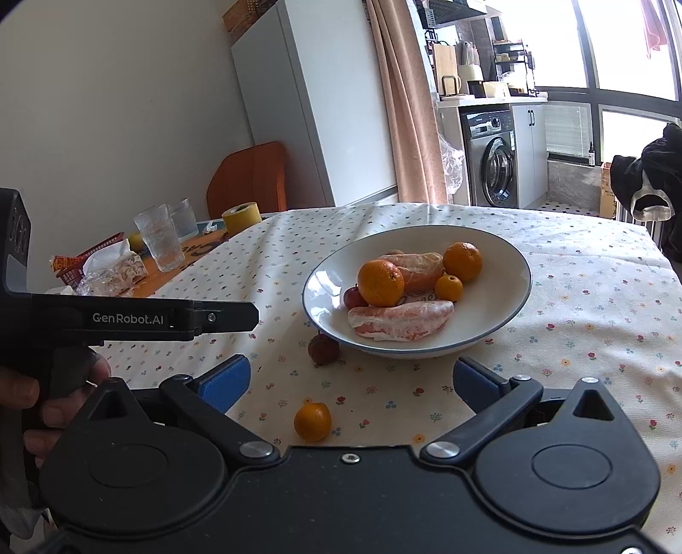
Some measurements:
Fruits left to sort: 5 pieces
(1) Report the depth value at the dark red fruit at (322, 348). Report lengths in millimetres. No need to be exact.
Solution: 252
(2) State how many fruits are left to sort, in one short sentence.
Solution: There are 5 pieces of fruit left to sort.
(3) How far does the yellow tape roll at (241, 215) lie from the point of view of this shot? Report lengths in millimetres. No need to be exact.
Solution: 616
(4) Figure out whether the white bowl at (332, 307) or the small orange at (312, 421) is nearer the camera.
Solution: small orange
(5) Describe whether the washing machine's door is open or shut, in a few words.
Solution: Shut
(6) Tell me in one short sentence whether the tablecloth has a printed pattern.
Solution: Yes, the tablecloth has a small printed pattern.
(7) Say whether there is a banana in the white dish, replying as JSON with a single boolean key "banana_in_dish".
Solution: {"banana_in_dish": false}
